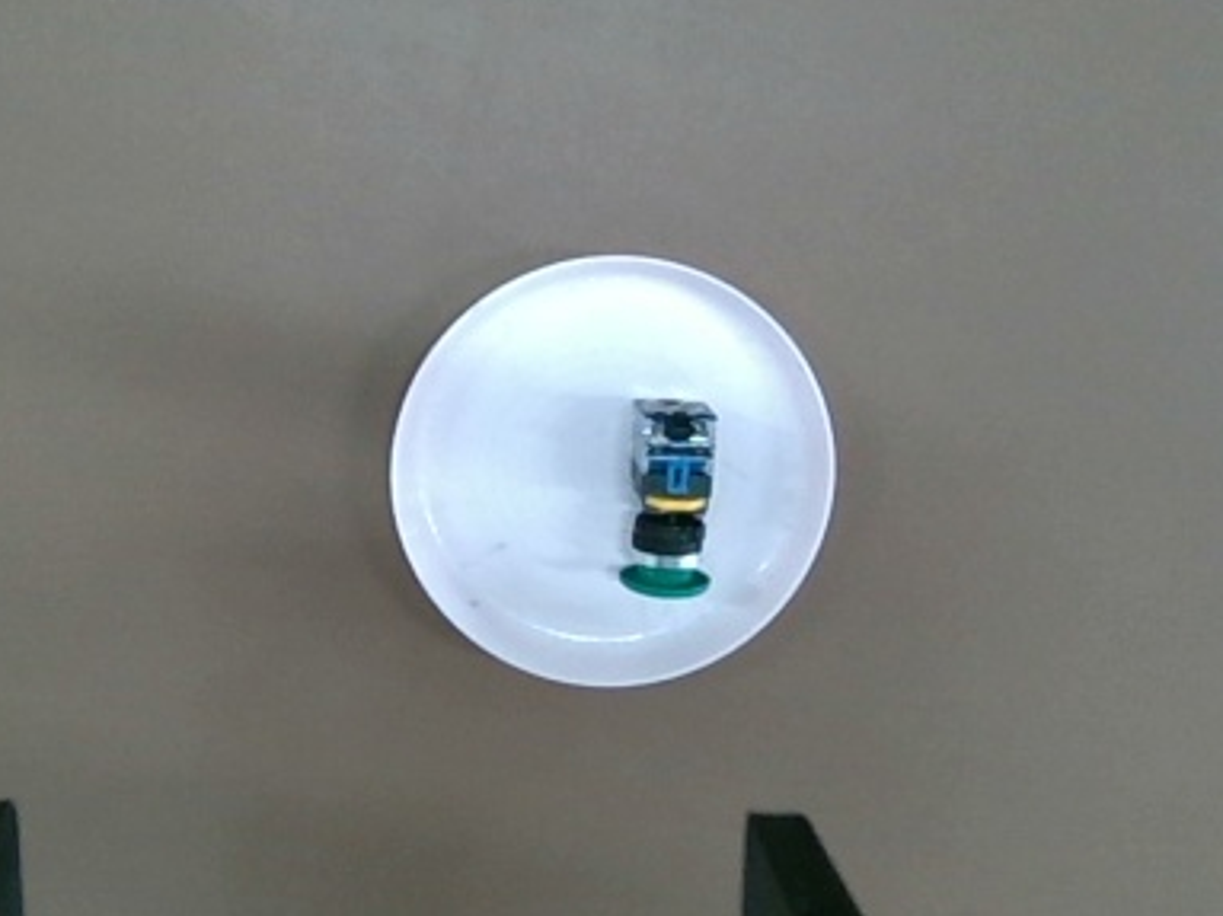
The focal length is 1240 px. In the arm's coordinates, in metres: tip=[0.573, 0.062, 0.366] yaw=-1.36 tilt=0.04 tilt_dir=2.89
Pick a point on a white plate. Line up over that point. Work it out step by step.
White plate: pixel (512, 432)
Going straight down, the gripper lands at: (453, 405)
Gap right in the image ≈ 0.025 m
Gap up in the image ≈ -0.012 m
Image right, in the arm's axes = (cos(yaw), sin(yaw)) = (cos(-1.36), sin(-1.36)) = (0.209, -0.978)
Image up, in the arm's axes = (-sin(yaw), cos(yaw)) = (0.978, 0.209)
Move = gap right * image right + gap up * image up = 0.025 * (0.209, -0.978) + (-0.012) * (0.978, 0.209) = (-0.007, -0.027) m
Goal = tip + move = (0.573, 0.062) + (-0.007, -0.027) = (0.566, 0.035) m
Length of the move = sqrt((-0.007)^2 + (-0.027)^2) = 0.028 m
Lined up before moving (within 0.02 m)? 0.028 >= 0.02, so no
